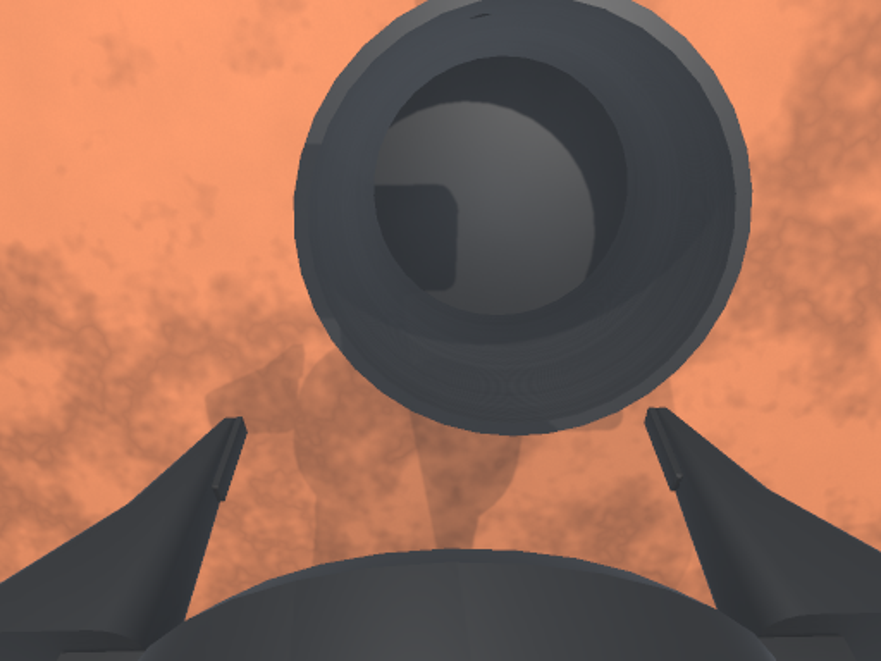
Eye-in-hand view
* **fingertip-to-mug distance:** 0.098 metres
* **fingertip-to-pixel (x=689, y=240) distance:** 0.070 metres
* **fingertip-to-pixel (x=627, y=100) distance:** 0.099 metres
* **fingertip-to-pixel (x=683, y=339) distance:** 0.052 metres
